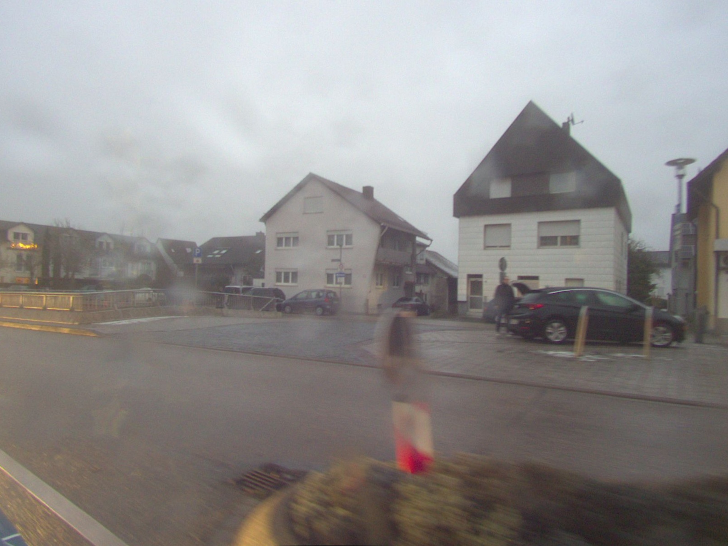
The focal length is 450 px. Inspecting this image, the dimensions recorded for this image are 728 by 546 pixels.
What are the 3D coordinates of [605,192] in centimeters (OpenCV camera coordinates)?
(1290, -419, 2519)

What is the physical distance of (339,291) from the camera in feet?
108

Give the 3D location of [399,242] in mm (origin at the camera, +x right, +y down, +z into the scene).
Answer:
(2920, -2474, 37898)

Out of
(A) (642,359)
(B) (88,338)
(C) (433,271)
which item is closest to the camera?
(A) (642,359)

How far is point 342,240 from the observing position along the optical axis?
33346mm

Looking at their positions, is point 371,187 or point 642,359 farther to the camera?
point 371,187

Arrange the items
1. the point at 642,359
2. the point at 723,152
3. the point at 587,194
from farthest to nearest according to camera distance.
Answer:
the point at 587,194, the point at 723,152, the point at 642,359

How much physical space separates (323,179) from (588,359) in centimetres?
2839

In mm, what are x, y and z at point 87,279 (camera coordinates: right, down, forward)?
(-34136, 772, 53925)

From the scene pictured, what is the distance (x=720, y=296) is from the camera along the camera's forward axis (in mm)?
21599

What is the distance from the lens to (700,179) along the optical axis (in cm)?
2197

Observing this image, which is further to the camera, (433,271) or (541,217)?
(433,271)

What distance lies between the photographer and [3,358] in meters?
8.64

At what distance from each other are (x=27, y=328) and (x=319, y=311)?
656 inches

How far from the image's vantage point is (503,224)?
92.9 ft

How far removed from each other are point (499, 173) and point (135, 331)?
22655 mm

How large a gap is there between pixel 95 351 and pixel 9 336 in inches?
204

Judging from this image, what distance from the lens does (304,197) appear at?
1361 inches

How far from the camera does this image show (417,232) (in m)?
38.2

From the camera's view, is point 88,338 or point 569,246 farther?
point 569,246

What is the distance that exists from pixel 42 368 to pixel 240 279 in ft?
146

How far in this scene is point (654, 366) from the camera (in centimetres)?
811

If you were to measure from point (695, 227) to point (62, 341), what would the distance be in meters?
54.3
